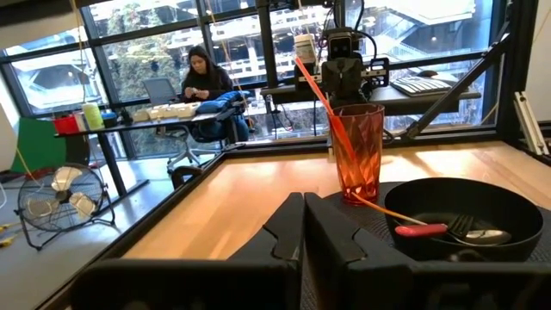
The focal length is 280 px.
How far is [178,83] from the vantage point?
11.783 ft

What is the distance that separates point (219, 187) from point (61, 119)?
238.1cm

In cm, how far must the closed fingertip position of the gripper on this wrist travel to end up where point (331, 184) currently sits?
47.2

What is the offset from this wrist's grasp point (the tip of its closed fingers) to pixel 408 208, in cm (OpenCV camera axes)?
(17.8, 5.5, 29.0)

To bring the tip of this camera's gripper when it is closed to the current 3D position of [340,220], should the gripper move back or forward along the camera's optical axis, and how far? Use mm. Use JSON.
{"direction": "back", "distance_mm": 32}

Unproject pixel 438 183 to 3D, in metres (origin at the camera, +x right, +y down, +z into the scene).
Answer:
(0.235, 0.038, 0.405)

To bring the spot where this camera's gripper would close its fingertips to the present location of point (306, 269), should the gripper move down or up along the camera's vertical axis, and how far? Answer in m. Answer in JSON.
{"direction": "down", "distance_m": 0.118}

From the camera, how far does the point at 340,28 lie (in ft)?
1.887

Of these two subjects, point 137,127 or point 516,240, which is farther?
point 137,127

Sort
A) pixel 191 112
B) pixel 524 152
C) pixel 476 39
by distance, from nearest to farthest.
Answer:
pixel 524 152 → pixel 191 112 → pixel 476 39

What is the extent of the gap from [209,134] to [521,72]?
2158 mm

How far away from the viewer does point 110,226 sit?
87.55 inches

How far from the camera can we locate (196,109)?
2194 millimetres

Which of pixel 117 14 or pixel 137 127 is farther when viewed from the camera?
pixel 117 14

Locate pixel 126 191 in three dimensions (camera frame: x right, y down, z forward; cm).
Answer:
(-155.9, 34.9, 284.1)

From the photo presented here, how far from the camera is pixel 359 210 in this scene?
454mm

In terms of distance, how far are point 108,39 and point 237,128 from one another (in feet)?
8.080

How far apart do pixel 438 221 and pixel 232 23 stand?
344.9cm

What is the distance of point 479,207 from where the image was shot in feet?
1.252

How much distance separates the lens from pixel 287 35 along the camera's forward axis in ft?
10.259

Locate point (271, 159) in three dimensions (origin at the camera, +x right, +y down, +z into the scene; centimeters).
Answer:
(-1.8, 0.6, 77.5)

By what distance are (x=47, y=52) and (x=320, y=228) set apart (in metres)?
5.006

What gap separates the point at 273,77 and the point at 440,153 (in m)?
0.761

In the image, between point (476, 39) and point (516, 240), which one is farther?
point (476, 39)

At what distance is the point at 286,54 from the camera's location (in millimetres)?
3187

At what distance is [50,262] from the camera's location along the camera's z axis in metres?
1.867

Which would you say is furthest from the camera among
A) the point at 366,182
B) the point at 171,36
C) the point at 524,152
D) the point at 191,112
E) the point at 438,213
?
the point at 171,36
